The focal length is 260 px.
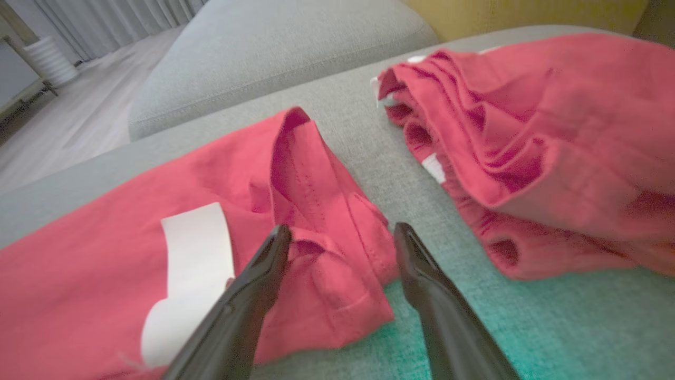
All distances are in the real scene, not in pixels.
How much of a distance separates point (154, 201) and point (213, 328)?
9.1 centimetres

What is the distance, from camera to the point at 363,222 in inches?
4.23

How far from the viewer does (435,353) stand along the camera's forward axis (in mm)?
67

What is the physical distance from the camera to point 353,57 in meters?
0.387

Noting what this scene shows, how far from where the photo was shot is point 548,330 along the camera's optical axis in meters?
0.084

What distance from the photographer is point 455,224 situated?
11.4 centimetres

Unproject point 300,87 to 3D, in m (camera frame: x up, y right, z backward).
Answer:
(0.123, -0.038, -0.259)

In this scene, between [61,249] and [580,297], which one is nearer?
[580,297]

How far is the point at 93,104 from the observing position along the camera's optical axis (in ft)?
5.399

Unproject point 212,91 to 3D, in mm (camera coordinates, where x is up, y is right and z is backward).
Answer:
(183, -192, -394)

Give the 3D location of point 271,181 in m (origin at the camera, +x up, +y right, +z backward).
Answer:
(0.012, -0.028, -0.111)

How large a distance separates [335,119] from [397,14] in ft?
1.167

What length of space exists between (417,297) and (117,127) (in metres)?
1.711

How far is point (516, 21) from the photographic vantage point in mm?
350

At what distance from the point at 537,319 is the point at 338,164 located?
0.098 meters

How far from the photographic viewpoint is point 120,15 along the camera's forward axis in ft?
8.354

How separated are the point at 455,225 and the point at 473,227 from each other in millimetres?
13

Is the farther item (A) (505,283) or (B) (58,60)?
(B) (58,60)

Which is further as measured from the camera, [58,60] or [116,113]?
[58,60]

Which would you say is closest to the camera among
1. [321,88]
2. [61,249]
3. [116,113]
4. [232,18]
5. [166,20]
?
[61,249]

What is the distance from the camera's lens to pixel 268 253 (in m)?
0.090

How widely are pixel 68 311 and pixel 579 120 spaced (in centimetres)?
19.2

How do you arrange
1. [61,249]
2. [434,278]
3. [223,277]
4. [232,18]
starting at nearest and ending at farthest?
1. [434,278]
2. [223,277]
3. [61,249]
4. [232,18]
